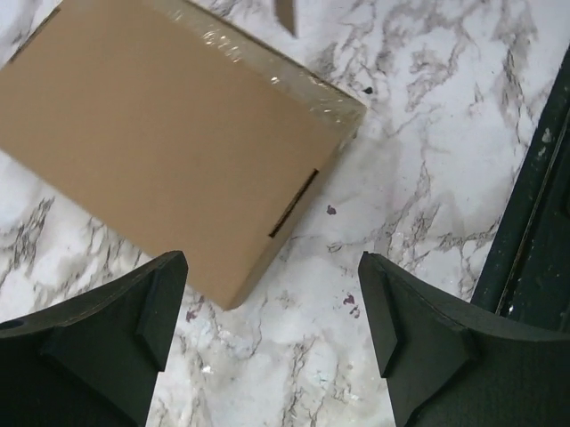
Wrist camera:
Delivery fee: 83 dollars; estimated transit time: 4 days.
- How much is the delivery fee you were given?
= 83 dollars
- So how far away from us is the point at (327, 314) in this picture (meters)? Just the number.
= 0.295
- What is the distance between the camera and the table near (427, 196) (meters)? Just the number.
= 0.313
- From the camera's point of view, which is nearer: the point at (446, 347) or the point at (144, 327)?
= point at (446, 347)
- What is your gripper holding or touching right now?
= My gripper doesn't appear to be holding anything; its jaws are open.
- Of the point at (459, 116) and the box near (159, 133), which has the smaller depth?
= box near (159, 133)
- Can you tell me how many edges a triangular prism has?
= A triangular prism has nine edges.
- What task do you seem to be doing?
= Probably picking up a cardboard box
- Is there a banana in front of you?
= No, there is no banana in view.
